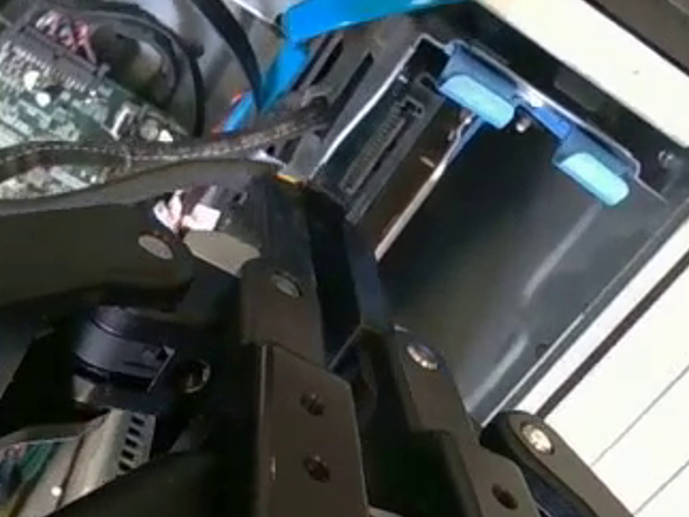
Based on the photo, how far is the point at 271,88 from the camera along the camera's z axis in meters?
0.235

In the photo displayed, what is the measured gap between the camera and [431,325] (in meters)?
0.268

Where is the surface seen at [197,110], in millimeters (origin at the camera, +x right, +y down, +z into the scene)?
(-57, -57, 322)

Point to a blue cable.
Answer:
(340, 3)

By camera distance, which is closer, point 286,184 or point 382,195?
point 286,184

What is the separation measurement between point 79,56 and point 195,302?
21.7 cm

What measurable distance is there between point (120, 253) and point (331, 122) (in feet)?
0.367

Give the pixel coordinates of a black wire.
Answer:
[126, 159]

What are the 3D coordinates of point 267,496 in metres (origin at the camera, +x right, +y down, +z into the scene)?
(-0.007, 0.022, 0.078)

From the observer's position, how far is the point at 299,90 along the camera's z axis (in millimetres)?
226

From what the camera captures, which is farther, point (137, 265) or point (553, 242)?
point (553, 242)

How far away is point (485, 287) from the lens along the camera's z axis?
25.3 cm

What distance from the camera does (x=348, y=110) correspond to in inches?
8.00

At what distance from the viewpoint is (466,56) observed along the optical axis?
18.0 cm

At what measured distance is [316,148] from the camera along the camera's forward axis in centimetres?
21.2

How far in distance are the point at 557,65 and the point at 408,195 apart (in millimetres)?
42

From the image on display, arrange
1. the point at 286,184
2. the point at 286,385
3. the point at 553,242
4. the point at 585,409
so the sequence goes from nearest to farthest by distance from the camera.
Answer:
the point at 286,385
the point at 286,184
the point at 553,242
the point at 585,409

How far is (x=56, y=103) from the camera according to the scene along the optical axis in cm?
31.3

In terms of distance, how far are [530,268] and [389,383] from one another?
0.124 meters
